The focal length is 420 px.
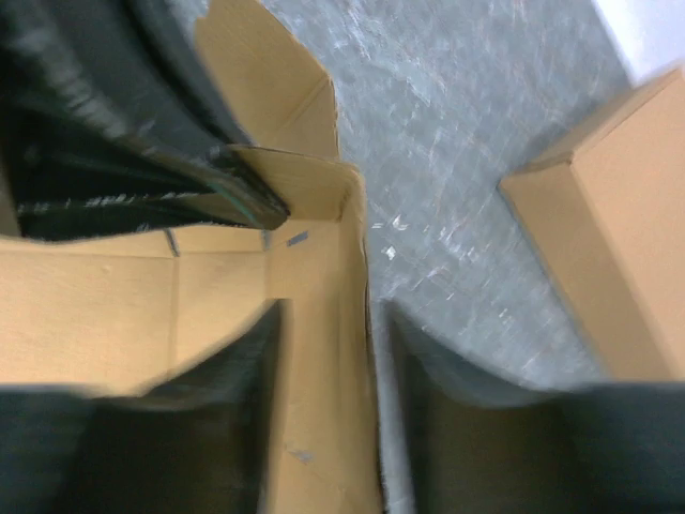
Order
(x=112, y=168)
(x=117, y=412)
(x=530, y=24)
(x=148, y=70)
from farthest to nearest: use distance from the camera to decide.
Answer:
(x=530, y=24)
(x=112, y=168)
(x=148, y=70)
(x=117, y=412)

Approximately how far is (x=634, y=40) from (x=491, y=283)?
328 mm

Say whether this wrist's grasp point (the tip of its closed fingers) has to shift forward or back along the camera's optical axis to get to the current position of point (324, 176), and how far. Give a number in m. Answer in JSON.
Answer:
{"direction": "back", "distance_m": 0.022}

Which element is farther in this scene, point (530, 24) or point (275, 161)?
point (530, 24)

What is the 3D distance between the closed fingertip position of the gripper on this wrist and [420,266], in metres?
0.193

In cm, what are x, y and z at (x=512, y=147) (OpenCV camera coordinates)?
(15.4, -9.9, 37.4)

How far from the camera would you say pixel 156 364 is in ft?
0.804

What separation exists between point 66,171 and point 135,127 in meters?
0.039

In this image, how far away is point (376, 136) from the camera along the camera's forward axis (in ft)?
1.065

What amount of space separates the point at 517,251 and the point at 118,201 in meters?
0.331

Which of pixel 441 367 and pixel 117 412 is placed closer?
pixel 117 412

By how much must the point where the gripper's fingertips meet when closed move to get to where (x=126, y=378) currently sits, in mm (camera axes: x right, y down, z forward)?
(-123, 53, 94)

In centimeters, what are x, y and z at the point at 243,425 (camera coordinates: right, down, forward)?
(-2.2, 3.8, 9.5)

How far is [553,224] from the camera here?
0.344 m

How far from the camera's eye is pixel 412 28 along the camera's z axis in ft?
1.130

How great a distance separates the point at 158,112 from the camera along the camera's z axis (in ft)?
0.289

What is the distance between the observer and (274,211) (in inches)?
5.63

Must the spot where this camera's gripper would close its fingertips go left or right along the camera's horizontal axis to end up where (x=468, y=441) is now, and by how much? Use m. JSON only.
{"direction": "right", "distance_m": 0.022}

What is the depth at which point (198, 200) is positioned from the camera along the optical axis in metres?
0.129

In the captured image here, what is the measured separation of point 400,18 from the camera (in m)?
0.341

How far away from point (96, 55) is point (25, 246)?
19.9 centimetres

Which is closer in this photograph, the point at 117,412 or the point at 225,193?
the point at 117,412

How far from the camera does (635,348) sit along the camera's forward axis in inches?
13.92

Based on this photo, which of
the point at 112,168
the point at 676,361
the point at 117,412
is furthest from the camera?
the point at 676,361

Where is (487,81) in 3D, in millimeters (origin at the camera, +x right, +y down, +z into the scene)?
(131, -156, 370)

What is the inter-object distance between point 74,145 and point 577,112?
0.444 m

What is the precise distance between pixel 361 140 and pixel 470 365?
0.841 feet
